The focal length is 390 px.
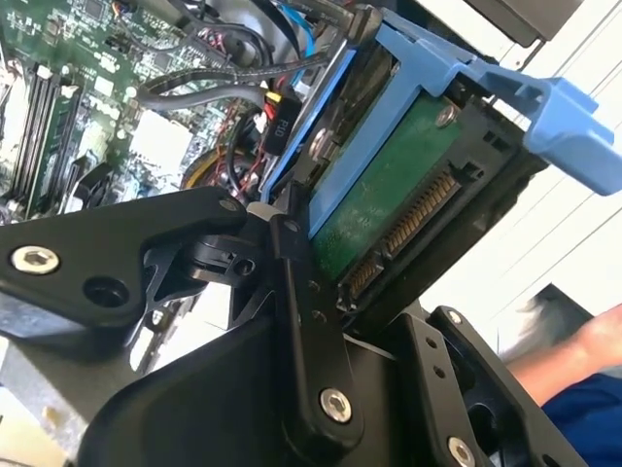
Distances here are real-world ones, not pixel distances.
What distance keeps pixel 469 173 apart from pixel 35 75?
0.364 metres

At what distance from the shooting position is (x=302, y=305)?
0.083 metres

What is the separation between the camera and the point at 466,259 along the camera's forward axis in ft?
1.434

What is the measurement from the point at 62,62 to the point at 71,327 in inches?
13.48

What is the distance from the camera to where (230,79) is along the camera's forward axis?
0.636ft

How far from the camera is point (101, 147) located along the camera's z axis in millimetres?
354

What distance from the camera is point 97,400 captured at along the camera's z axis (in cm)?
6.1

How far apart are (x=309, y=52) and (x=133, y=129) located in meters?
0.198

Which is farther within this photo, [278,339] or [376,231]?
[376,231]

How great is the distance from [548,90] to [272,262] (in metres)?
0.070

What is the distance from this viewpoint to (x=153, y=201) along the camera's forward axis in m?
0.093

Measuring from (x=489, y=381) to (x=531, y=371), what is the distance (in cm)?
65.1

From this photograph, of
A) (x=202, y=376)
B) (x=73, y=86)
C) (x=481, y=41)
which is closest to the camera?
(x=202, y=376)

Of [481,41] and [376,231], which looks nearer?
[376,231]

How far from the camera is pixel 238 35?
298 millimetres

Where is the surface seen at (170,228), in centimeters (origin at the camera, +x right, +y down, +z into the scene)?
(-3.2, -0.1, 8.8)

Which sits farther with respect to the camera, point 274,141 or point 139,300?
point 274,141

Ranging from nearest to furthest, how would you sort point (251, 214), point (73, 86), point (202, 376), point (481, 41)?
point (202, 376) < point (251, 214) < point (481, 41) < point (73, 86)

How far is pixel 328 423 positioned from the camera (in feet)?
0.202

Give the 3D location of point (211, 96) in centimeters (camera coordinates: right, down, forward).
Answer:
(-3.8, -5.2, 14.9)

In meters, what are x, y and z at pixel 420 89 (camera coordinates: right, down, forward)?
(0.031, -0.039, 0.106)

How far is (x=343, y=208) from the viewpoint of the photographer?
120 mm
